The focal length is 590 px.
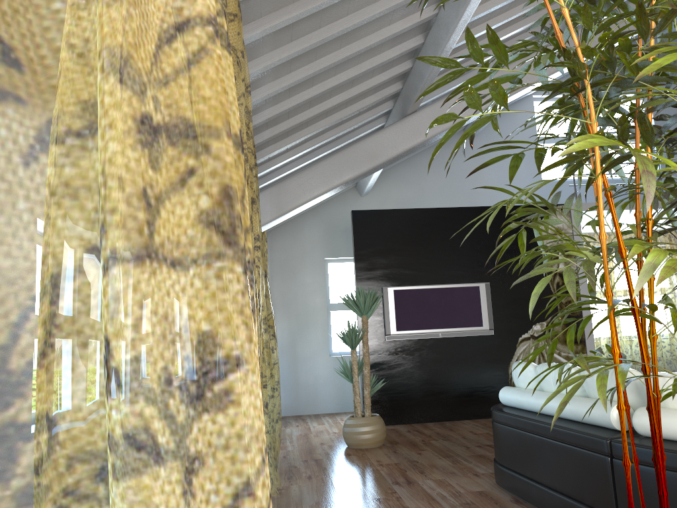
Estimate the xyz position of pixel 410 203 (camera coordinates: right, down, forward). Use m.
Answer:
(1.11, -0.78, 9.09)

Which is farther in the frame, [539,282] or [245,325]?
[245,325]

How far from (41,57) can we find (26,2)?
0.55 meters

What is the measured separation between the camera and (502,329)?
721 cm

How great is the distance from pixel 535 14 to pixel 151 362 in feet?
31.2

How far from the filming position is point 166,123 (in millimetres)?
12505

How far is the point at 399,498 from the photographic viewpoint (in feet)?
12.1

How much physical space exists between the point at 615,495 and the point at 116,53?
1081cm

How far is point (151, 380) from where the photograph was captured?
11887mm

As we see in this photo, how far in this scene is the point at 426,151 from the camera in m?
9.26

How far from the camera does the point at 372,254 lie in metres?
7.20

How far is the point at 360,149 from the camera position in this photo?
5708 mm

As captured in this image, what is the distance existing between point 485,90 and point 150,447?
9666mm

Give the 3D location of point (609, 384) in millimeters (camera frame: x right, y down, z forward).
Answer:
(1294, 624, 2803)

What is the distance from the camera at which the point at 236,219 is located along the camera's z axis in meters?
10.9

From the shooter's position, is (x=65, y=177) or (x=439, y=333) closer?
(x=439, y=333)

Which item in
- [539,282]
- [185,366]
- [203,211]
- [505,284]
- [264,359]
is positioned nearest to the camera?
[539,282]

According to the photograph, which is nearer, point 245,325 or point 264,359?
point 264,359

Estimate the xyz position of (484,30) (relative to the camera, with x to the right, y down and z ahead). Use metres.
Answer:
(1.32, -2.02, 5.31)

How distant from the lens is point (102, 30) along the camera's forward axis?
645cm

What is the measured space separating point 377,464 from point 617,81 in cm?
394

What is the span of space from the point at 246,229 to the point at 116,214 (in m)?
2.78

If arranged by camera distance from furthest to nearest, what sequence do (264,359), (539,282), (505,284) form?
1. (264,359)
2. (505,284)
3. (539,282)
